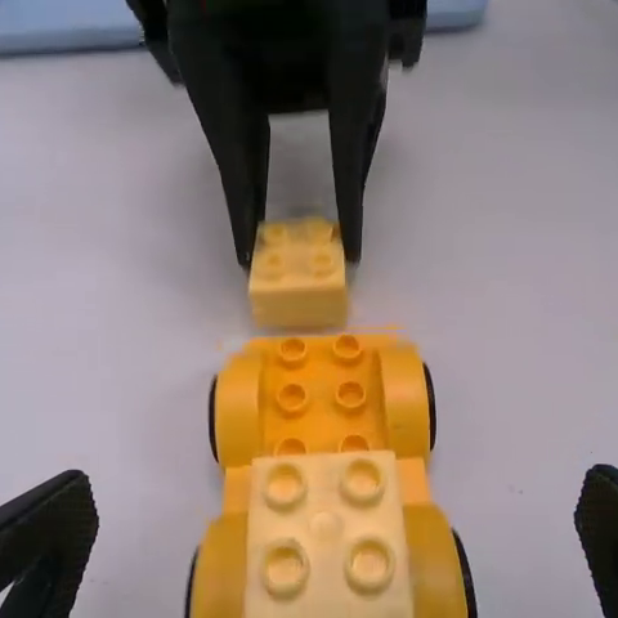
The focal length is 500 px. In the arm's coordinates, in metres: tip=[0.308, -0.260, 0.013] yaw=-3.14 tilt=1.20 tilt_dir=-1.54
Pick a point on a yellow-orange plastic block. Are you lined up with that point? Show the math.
Yellow-orange plastic block: at (296, 289)
Spot straight below the gripper: (342, 518)
Gap right in the picture ≈ -0.016 m
Gap up in the picture ≈ 0.081 m
Picture right, in the arm's axes = (cos(yaw), sin(yaw)) = (cos(-3.14), sin(-3.14)) = (-1.000, -0.002)
Picture up, in the arm's axes = (-sin(yaw), cos(yaw)) = (0.002, -1.000)
Move = gap right × picture right + gap up × picture up = -0.016 × (-1.000, -0.002) + 0.081 × (0.002, -1.000) = (0.016, -0.081) m
Target = tip + move = (0.308, -0.260) + (0.016, -0.081) = (0.324, -0.341) m
Distance to move = √(0.016² + (-0.081)²) = 0.083 m
Lined up (within 0.02 m)? 0.083 ≥ 0.02, so no
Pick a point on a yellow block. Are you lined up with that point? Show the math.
Yellow block: at (340, 393)
Spot straight below the gripper: (342, 518)
Gap right in the picture ≈ -0.001 m
Gap up in the picture ≈ 0.041 m
Picture right, in the arm's axes = (cos(yaw), sin(yaw)) = (cos(-3.14), sin(-3.14)) = (-1.000, -0.002)
Picture up, in the arm's axes = (-sin(yaw), cos(yaw)) = (0.002, -1.000)
Move = gap right × picture right + gap up × picture up = -0.001 × (-1.000, -0.002) + 0.041 × (0.002, -1.000) = (0.001, -0.041) m
Target = tip + move = (0.308, -0.260) + (0.001, -0.041) = (0.309, -0.301) m
Distance to move = √(0.001² + (-0.041)²) = 0.041 m
Lined up (within 0.02 m)? 0.041 ≥ 0.02, so no
